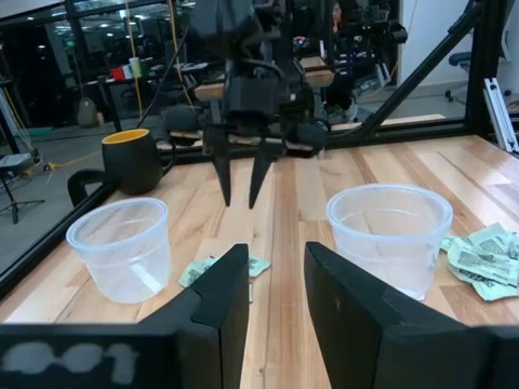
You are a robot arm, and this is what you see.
Q1. What about the cup at (390, 219), within 0.15 metres of the jaw tips?
(A) Yes
(B) No
A1. B

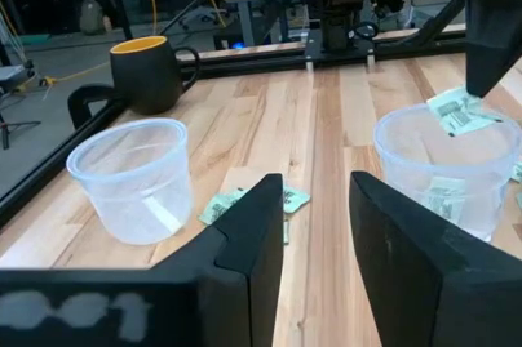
Q2. What about the cup at (450, 172), within 0.42 metres of the jaw tips?
(A) Yes
(B) No
A2. A

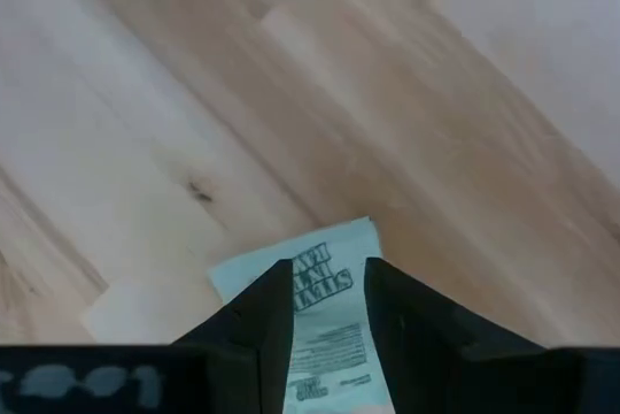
Q3. What about the pale green packet, within 0.07 metres of the jaw tips?
(A) No
(B) Yes
A3. B

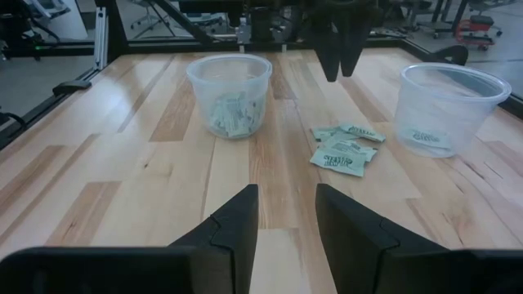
Q4. What about the pale green packet at (344, 162), within 0.15 metres of the jaw tips?
(A) No
(B) Yes
A4. A

